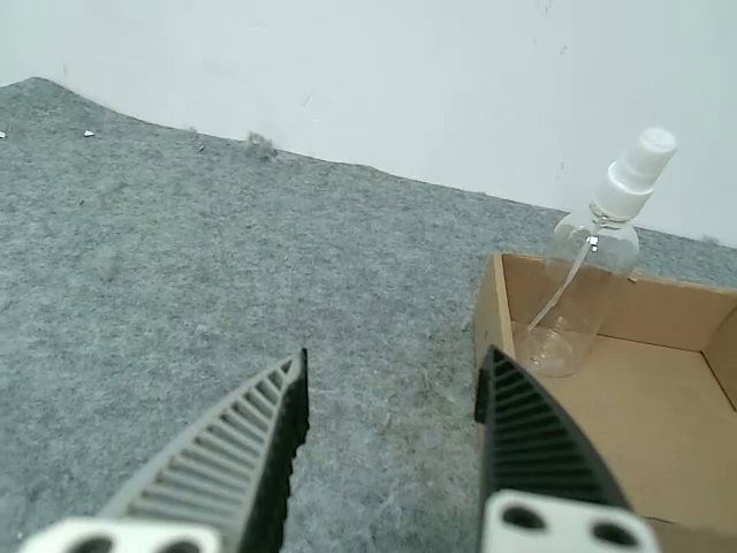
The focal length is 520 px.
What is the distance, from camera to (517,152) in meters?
0.555

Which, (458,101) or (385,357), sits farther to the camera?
(458,101)

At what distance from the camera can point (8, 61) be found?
62.0cm

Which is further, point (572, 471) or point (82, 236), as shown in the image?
point (82, 236)

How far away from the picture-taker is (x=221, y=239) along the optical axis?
465 mm

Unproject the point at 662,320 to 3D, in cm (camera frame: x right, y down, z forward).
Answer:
(23.3, 3.2, 41.2)

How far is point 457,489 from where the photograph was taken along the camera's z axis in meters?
0.319

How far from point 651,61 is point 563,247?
0.245m

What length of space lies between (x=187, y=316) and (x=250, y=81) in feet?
0.985

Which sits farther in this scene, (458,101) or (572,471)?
(458,101)

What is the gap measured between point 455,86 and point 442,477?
37.7 centimetres

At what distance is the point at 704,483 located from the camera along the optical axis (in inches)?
13.44

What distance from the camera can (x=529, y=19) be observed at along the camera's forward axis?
1.546 feet

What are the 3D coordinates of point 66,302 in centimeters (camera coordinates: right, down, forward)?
(-22.5, 1.7, 39.0)

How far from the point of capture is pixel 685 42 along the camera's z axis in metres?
0.454

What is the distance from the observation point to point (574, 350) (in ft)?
1.245

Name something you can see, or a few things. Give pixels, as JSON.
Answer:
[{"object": "cardboard box", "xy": [609, 311]}]

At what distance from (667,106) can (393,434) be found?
40.6 cm
